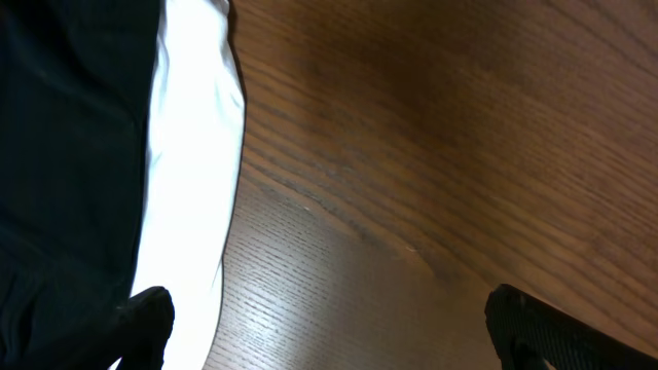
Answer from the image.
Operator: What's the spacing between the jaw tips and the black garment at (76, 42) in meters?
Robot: About 0.225 m.
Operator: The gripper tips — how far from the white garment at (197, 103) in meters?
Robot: Estimated at 0.175 m.
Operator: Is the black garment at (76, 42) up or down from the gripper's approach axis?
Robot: It's up.
